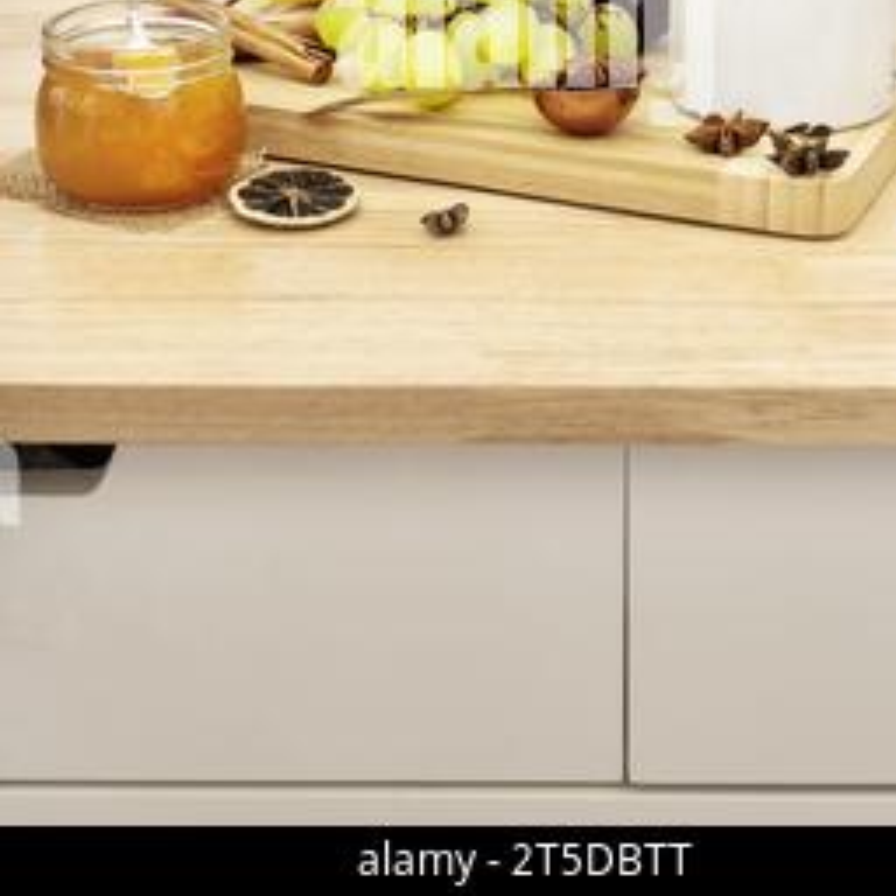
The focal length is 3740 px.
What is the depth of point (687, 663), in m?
1.098
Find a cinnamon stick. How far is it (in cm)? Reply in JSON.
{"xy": [257, 36], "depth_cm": 126.8}
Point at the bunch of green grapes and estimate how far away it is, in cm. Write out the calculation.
Pixel: (474, 29)
Edges: (320, 36), (631, 22)
Span in the image = √((631 − 320)² + (36 − 22)²) = 311 px
Physical span ≈ 10.4 cm
Depth = focal length × physical span ÷ span in the image = 3740 × 10.4 ÷ 311 = 125.1 cm
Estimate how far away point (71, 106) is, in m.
1.168
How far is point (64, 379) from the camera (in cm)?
106.1
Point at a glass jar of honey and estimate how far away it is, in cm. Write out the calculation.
Pixel: (138, 106)
Edges: (43, 47), (236, 169)
Span in the image = √((236 − 43)² + (169 − 47)²) = 228 px
Physical span ≈ 7.1 cm
Depth = focal length × physical span ÷ span in the image = 3740 × 7.1 ÷ 228 = 116.5 cm
